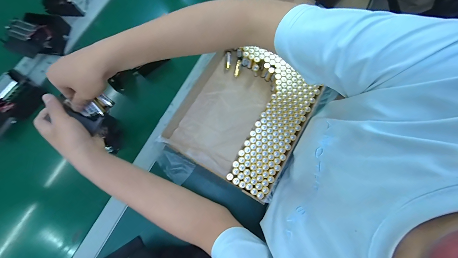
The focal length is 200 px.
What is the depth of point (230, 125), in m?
0.414
